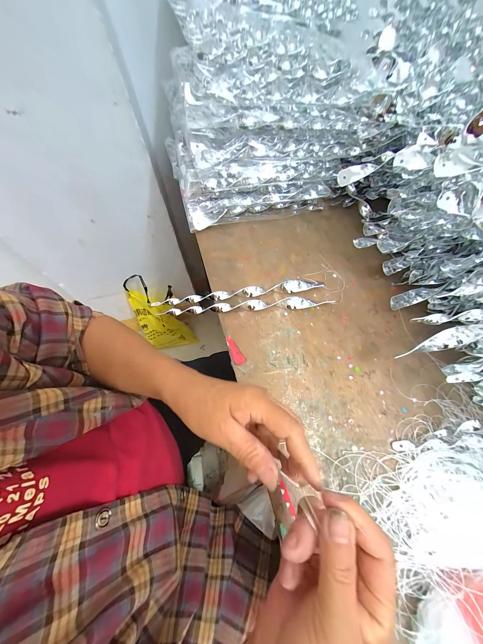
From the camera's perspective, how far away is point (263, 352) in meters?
0.316

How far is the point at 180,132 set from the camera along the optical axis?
397 millimetres

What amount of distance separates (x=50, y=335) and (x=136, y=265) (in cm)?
63.0

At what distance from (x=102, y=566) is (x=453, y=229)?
558mm

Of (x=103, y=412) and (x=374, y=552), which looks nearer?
(x=374, y=552)

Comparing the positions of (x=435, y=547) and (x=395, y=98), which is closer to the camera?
(x=435, y=547)

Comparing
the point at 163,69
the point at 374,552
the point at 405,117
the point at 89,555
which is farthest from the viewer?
the point at 163,69

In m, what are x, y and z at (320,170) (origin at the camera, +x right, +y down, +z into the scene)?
(0.153, -0.293, 0.403)

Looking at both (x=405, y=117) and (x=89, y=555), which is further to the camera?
(x=405, y=117)

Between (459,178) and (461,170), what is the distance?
0.011 meters

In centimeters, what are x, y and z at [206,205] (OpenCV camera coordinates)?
(-7.0, -23.2, 41.6)

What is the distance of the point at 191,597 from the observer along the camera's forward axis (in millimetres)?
254

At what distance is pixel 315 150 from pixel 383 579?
526 mm

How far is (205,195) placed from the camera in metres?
0.408

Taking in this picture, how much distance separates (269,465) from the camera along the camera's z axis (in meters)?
0.166

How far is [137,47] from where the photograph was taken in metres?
0.425

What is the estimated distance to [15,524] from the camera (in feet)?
0.462

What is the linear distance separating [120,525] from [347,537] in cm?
21.1

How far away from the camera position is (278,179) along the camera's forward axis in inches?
15.58

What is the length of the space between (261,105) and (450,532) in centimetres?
57.9

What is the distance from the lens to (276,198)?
0.428 metres

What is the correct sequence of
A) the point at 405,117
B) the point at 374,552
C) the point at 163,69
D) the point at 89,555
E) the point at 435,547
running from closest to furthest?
the point at 374,552, the point at 89,555, the point at 435,547, the point at 405,117, the point at 163,69

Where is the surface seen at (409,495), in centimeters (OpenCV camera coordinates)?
(18.8, 19.5, 23.4)
